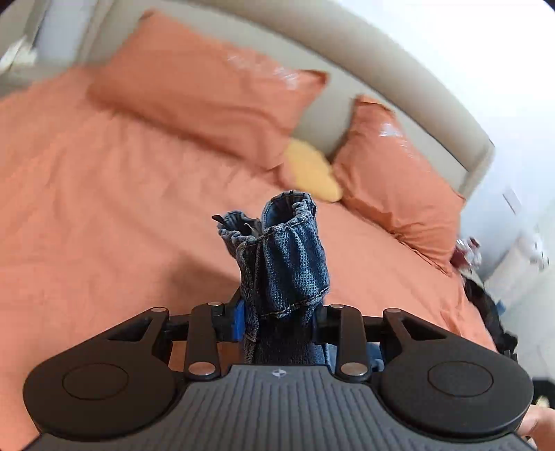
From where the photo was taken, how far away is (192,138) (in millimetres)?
611

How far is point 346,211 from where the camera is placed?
78.1cm

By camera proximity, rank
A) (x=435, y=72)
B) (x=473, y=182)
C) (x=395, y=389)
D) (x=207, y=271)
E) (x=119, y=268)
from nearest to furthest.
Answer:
(x=395, y=389) → (x=119, y=268) → (x=207, y=271) → (x=435, y=72) → (x=473, y=182)

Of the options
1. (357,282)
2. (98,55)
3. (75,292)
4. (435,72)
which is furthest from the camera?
(435,72)

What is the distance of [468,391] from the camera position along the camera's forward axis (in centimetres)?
4.1

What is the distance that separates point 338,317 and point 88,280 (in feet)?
0.97

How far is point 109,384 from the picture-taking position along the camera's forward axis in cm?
4.5

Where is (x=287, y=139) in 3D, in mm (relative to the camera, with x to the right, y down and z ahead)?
(24, -257, 687)

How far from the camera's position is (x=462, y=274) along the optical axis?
95.2 centimetres

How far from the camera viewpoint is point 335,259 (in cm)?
54.9

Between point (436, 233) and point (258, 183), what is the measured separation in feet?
2.34

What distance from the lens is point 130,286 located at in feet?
0.91

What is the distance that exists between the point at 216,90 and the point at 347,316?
0.65 m

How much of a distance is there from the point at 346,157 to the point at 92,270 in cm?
78.2

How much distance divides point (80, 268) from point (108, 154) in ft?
0.92

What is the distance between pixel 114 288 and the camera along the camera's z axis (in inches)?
10.31

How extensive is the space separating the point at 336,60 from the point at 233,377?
38.74 inches

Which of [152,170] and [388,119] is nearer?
[152,170]

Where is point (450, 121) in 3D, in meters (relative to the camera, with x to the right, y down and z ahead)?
(0.781, -0.502, 0.901)

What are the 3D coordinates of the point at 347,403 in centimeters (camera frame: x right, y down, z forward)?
(1.6, 3.9, 4.8)

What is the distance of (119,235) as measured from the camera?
0.32 meters

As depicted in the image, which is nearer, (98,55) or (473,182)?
(98,55)

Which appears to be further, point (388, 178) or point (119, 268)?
point (388, 178)
